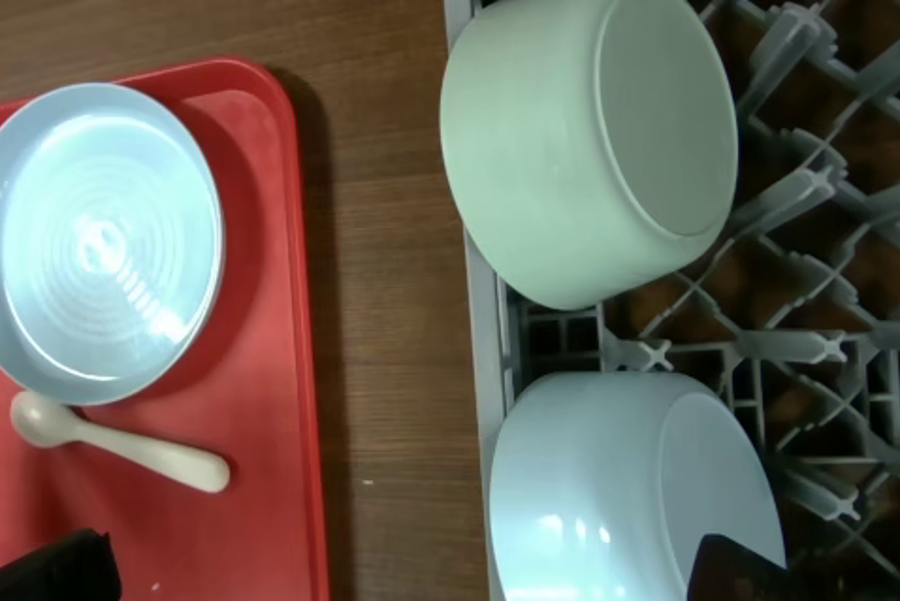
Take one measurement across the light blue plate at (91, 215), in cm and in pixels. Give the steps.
True span: about 18.4 cm
Edges: (90, 85), (90, 404)
Apparent span = 404 - 85 = 319 px
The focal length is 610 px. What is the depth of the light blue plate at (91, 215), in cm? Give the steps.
Distance = focal length * true span / apparent span = 610 * 18.4 / 319 = 35.2 cm
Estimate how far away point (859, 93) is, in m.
0.255
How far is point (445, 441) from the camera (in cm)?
31.7
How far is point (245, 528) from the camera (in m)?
0.344
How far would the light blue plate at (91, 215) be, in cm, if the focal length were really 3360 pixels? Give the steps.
Distance = focal length * true span / apparent span = 3360 * 18.4 / 319 = 193.8 cm
